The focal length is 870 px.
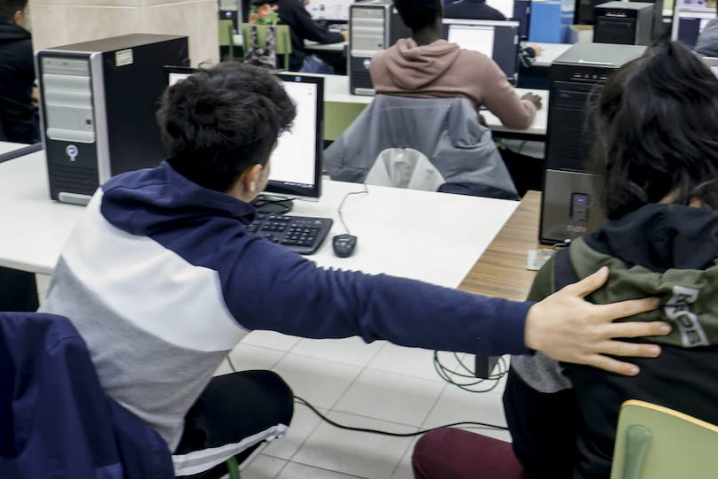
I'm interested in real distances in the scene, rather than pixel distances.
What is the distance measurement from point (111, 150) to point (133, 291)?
3.63 feet

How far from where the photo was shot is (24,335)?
1226 mm

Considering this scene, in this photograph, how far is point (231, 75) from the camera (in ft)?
5.00

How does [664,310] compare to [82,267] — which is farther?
[82,267]

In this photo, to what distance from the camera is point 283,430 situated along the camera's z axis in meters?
1.84

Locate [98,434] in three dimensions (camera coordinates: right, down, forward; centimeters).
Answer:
(-38, 28, 128)

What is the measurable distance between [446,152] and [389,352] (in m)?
0.77

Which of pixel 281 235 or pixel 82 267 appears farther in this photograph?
pixel 281 235

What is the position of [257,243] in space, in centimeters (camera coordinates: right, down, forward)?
(-16, 1, 140)

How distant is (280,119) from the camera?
153cm

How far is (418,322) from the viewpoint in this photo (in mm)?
1342

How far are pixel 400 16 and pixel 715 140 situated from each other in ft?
7.09

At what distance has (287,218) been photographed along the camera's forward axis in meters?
2.25

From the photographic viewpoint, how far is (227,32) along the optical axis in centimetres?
589

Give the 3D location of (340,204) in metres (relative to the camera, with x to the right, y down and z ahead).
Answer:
(-0.05, -0.10, 2.45)

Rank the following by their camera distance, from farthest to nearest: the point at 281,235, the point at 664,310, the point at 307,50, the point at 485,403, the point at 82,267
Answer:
the point at 307,50 > the point at 485,403 > the point at 281,235 > the point at 82,267 > the point at 664,310

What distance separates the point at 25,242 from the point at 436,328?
1.26 meters

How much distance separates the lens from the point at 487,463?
5.09 ft

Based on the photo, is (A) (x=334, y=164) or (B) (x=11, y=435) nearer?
(B) (x=11, y=435)

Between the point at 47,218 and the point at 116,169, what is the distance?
221 millimetres

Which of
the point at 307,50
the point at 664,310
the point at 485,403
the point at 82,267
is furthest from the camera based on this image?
the point at 307,50

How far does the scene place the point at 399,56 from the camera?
3.03 meters

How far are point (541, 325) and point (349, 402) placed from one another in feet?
5.25
